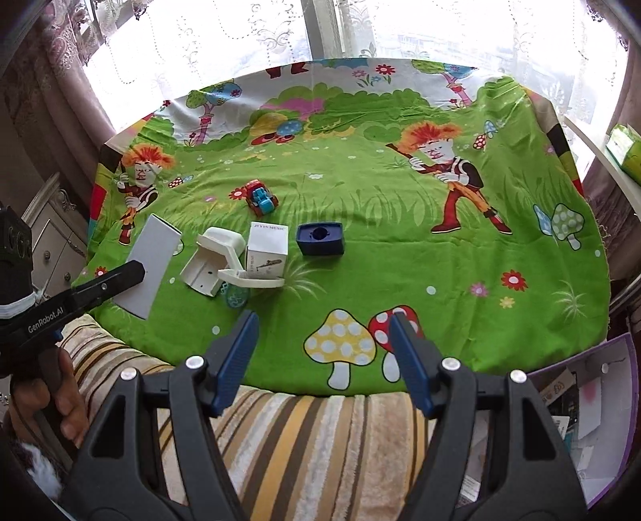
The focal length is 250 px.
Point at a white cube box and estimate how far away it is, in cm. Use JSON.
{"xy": [265, 259], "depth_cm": 23.8}
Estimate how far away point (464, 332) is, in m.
0.195
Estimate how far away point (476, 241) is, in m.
0.255
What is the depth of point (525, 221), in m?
0.239
